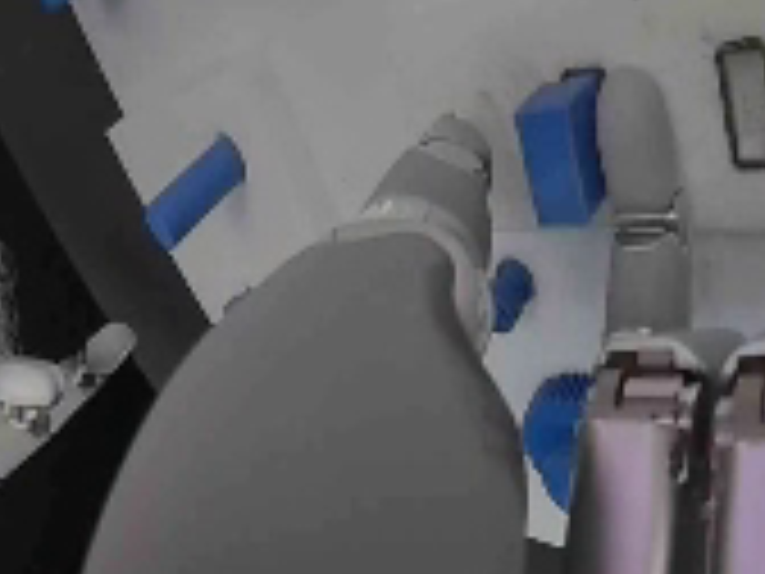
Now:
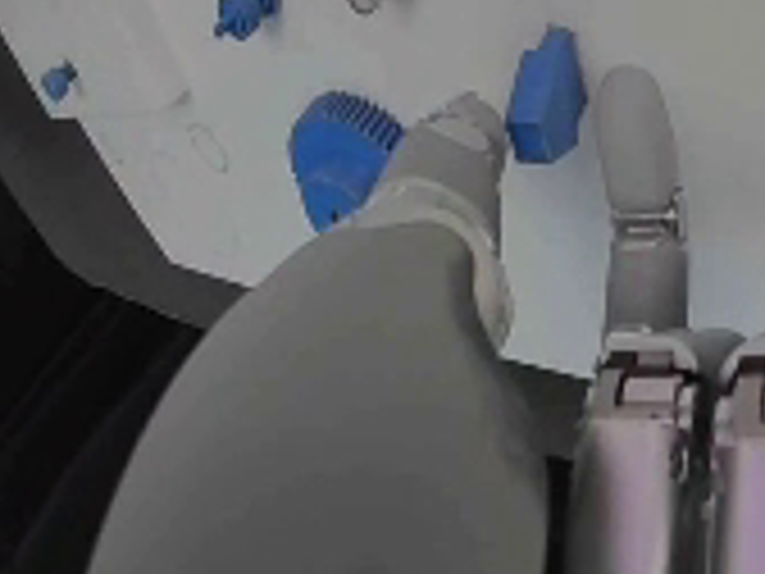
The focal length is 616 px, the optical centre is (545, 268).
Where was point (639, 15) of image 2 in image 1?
out of view
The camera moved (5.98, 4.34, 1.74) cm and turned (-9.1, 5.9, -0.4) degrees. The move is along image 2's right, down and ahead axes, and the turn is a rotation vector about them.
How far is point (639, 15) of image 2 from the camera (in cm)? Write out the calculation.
Same point in image 1: out of view, so can't triangulate
Depth ~ 13.5 cm
